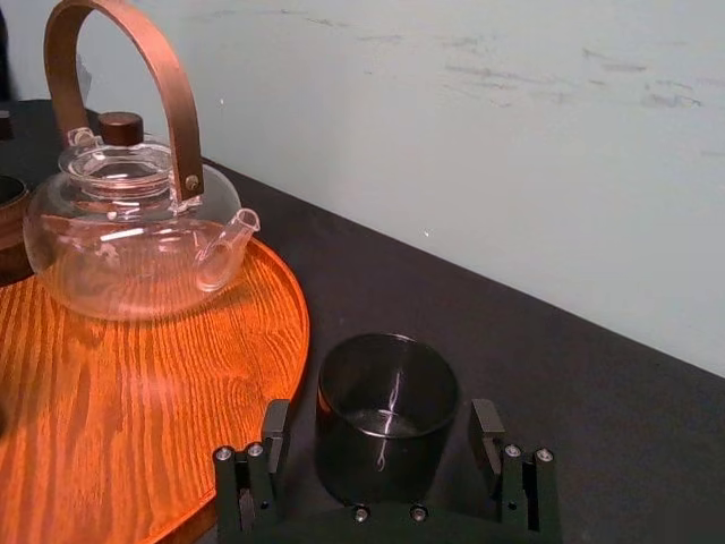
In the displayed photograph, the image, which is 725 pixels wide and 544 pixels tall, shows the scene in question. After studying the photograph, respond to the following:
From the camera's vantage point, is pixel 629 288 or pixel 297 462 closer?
pixel 297 462

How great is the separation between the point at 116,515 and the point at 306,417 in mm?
100

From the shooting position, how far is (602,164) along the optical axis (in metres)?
0.316

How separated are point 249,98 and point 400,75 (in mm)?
200

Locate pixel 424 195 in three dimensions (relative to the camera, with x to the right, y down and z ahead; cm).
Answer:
(5.5, -7.7, 41.2)

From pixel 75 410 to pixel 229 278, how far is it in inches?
4.69

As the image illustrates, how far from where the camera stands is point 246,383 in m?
0.268

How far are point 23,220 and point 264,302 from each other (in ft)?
0.588

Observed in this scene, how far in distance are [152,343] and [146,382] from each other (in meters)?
0.034

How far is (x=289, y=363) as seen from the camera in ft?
0.935

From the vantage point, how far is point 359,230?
1.484ft

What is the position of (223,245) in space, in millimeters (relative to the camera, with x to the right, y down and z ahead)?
(-90, -21, 284)

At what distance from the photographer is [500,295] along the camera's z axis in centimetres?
37.6

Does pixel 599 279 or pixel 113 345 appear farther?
pixel 599 279

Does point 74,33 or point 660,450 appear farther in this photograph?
point 74,33

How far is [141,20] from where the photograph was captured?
0.238m

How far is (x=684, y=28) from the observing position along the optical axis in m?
0.263

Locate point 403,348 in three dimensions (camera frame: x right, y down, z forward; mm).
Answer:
(20, 37, 235)

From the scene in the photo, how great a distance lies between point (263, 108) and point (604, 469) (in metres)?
0.455

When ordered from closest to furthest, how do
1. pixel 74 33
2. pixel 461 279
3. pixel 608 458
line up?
1. pixel 608 458
2. pixel 74 33
3. pixel 461 279

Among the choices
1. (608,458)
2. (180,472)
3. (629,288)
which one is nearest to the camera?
(180,472)

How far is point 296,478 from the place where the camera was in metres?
0.223

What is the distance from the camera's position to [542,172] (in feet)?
1.125
